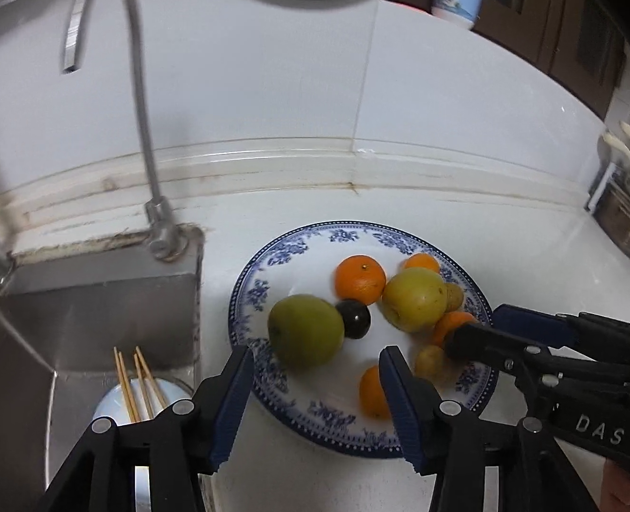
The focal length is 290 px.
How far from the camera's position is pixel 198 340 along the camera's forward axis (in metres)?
0.200

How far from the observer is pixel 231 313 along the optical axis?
0.201 m

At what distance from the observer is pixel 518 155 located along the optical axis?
1.340 feet

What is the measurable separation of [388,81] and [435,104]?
0.077 metres

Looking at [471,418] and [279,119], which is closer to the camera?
[471,418]

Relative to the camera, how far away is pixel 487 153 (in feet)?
1.301

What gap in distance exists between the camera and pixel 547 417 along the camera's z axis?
0.208ft

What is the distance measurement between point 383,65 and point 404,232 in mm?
197

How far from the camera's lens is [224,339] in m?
0.200

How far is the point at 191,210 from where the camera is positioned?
1.005 feet

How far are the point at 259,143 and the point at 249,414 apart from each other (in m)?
0.280

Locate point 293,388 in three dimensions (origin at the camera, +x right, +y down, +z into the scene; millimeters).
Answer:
(-14, 83, 170)

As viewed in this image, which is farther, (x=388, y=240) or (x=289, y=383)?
(x=388, y=240)

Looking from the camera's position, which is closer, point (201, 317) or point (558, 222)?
point (201, 317)

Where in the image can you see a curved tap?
(139, 97)

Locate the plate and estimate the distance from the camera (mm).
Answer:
[272,259], 247 mm

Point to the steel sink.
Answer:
[58,316]

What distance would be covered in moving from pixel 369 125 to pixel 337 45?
11.1 centimetres

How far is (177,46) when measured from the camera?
21.4 centimetres

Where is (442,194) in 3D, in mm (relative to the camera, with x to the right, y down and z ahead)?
(189, -93, 399)
